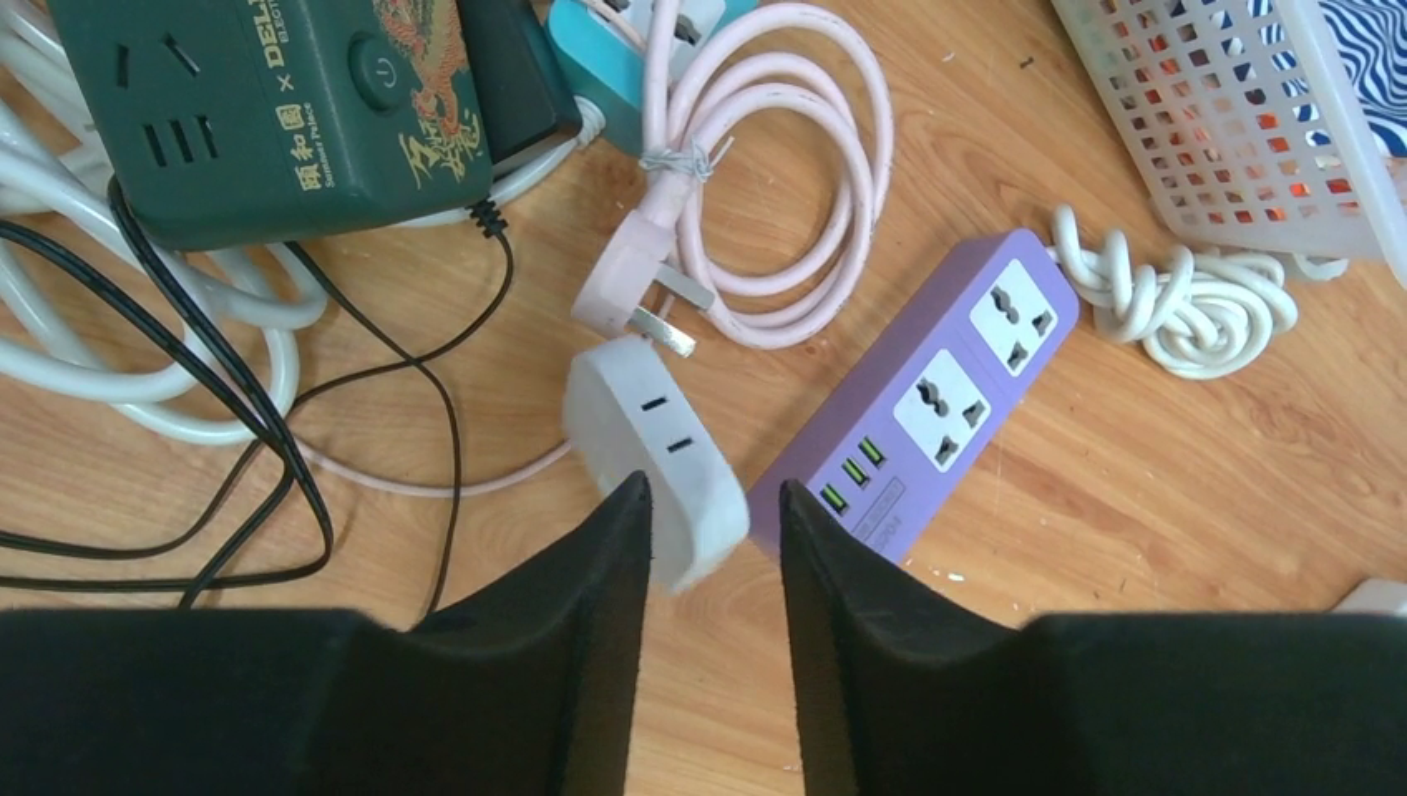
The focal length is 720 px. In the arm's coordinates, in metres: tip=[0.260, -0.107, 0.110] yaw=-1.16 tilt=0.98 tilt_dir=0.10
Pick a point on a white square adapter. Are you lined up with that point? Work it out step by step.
White square adapter: at (632, 423)
Spot straight below the gripper: (668, 484)
Gap right in the image ≈ -0.007 m
Gap up in the image ≈ 0.015 m
Image right, in the arm's axes = (cos(yaw), sin(yaw)) = (cos(-1.16), sin(-1.16)) = (0.399, -0.917)
Image up, in the arm's axes = (-sin(yaw), cos(yaw)) = (0.917, 0.399)
Move = gap right · image right + gap up · image up = -0.007 · (0.399, -0.917) + 0.015 · (0.917, 0.399) = (0.011, 0.012) m
New position = tip + move = (0.260, -0.107) + (0.011, 0.012) = (0.271, -0.095) m
Distance to move = √(0.011² + 0.012²) = 0.016 m
Lined up (within 0.02 m)? 0.016 < 0.02, so yes
